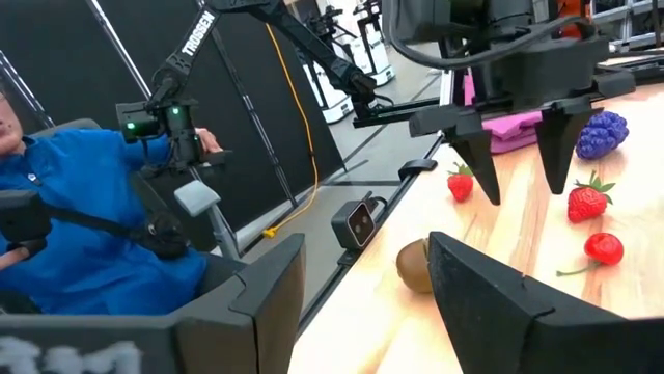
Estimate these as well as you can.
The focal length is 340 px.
The table near <358, 322> and the spot at <163, 28> are 2.2 m apart.
The spot at <503, 201> and the spot at <317, 164> are 2.4 m apart.
The spot at <642, 289> and the spot at <253, 243> are 2.2 m apart.
The spot at <291, 88> and the spot at <313, 181> are 0.8 m apart.
The table near <358, 322> sits 0.3 m from the camera.
From the lens, the spot at <163, 28> is about 1.9 m away.
From the viewpoint of this photo, the spot at <253, 243> is 2.3 m away.
The depth gap between the spot at <503, 201> and the farther spot at <313, 181> is 2.4 m.
